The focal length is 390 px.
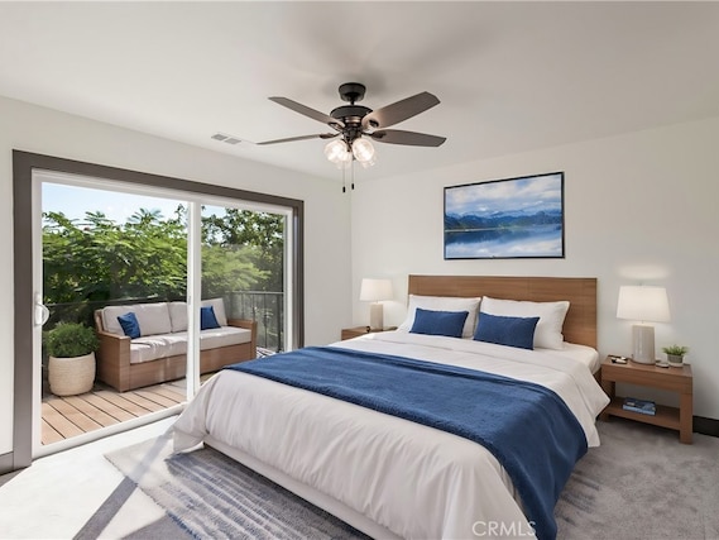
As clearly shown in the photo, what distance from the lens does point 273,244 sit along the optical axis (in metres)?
4.56

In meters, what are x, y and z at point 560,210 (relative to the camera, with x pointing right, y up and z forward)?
(1.93, 0.57, 3.81)

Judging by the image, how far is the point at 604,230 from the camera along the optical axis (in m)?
3.58

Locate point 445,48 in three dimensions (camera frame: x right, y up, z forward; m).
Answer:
(0.45, 1.16, 2.06)

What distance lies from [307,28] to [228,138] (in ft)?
5.89

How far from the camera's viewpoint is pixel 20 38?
193 cm

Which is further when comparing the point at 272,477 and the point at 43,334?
the point at 43,334

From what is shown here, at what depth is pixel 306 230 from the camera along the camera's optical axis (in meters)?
4.76

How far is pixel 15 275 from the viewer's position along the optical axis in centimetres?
260

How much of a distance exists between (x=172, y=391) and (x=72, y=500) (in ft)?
4.77

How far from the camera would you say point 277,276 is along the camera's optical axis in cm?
462

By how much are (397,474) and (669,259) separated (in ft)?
9.93

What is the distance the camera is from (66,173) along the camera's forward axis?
9.36 ft

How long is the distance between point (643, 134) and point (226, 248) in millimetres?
3957

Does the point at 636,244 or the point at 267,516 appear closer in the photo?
the point at 267,516

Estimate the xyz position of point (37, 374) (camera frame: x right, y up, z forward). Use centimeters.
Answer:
(-230, -75, 275)

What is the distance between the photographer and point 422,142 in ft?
8.39

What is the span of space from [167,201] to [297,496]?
8.94 feet

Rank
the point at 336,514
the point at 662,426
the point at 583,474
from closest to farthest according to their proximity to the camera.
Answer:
the point at 336,514 < the point at 583,474 < the point at 662,426

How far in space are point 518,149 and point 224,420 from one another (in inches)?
139

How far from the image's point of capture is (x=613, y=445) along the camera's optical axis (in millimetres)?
2916

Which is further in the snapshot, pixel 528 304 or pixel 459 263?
pixel 459 263

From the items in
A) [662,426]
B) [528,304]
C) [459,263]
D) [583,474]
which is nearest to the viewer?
[583,474]
